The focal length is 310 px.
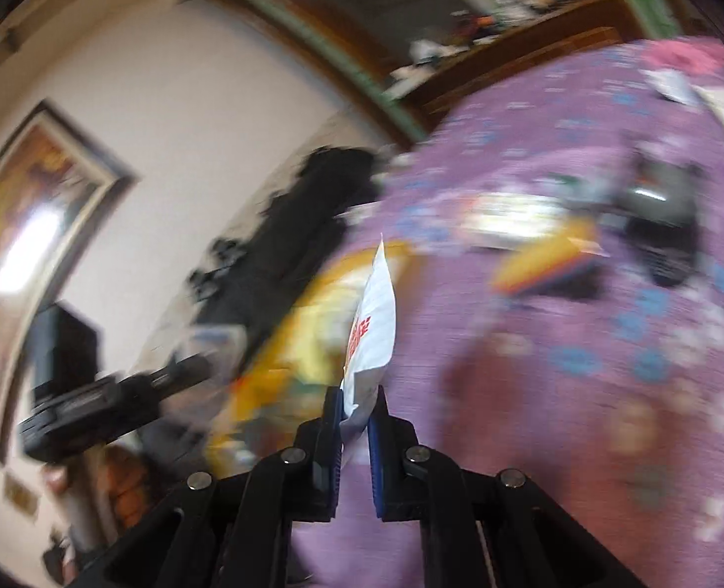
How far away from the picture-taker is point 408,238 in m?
0.382

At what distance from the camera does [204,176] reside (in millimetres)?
1328

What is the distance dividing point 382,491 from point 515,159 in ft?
1.291

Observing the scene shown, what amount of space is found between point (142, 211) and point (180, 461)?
117.3 cm

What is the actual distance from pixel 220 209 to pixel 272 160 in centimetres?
39.8

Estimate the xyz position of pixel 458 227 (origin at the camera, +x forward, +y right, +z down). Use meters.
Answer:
(0.277, 0.092, -0.064)

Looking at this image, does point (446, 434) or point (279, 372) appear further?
point (279, 372)

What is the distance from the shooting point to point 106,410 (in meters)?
0.168

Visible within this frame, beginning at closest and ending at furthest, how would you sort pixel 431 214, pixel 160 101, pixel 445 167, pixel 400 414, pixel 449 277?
pixel 400 414, pixel 449 277, pixel 431 214, pixel 445 167, pixel 160 101

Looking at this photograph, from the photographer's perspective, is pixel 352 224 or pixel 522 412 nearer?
pixel 522 412

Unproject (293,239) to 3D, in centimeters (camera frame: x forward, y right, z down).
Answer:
(133.3, -30.3, -24.8)

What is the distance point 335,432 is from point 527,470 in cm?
11.0

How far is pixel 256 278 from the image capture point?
4.100 ft

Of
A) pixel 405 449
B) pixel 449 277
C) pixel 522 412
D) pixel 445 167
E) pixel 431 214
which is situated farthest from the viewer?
pixel 445 167

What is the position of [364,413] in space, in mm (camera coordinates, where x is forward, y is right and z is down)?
(86, 1, 35)

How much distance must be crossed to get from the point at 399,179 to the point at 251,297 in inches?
34.12

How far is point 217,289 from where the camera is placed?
123.3 centimetres

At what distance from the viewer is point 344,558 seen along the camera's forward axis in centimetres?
14.4

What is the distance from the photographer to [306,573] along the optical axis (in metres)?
0.150

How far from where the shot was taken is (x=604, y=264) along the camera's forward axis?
156 millimetres

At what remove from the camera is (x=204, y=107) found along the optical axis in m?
1.284

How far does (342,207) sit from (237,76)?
42.94 inches

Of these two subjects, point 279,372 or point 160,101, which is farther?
point 160,101
